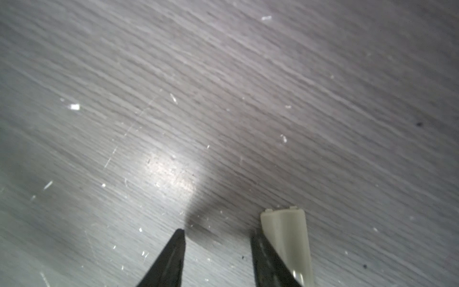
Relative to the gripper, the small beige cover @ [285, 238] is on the right.
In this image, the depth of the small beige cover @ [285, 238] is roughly 9cm.
